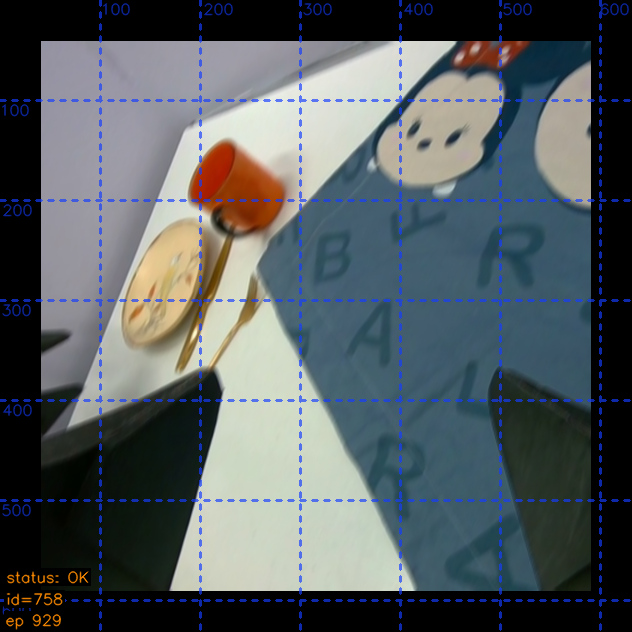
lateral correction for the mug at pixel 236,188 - left
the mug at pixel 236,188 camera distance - 52.4 cm
